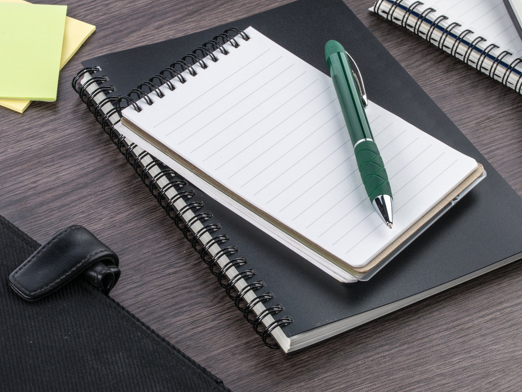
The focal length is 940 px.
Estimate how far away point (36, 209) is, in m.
0.413
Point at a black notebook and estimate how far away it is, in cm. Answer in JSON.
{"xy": [271, 263], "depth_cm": 38.8}
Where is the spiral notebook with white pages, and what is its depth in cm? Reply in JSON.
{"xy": [295, 157], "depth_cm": 40.9}
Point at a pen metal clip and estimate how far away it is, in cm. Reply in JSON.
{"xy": [358, 81], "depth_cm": 44.6}
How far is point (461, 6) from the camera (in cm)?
47.7
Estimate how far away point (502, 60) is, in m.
0.456
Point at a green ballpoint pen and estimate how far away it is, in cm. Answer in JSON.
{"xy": [359, 130], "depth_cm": 41.0}
